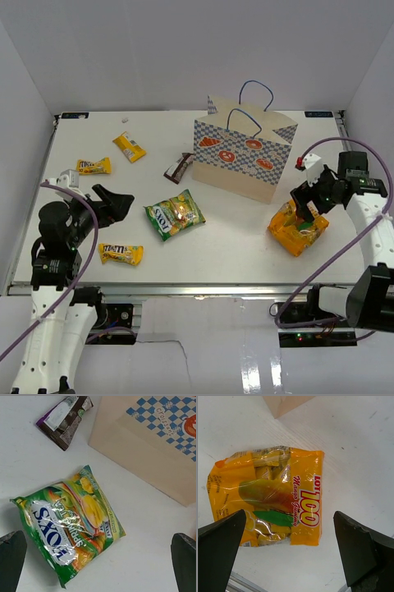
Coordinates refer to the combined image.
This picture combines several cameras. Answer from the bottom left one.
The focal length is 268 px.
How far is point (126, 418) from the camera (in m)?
0.448
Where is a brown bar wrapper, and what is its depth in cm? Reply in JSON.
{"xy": [63, 416], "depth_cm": 44.0}
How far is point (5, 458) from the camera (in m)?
0.380
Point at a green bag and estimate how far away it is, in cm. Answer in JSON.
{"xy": [69, 523], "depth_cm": 37.9}
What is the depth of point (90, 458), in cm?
48.3
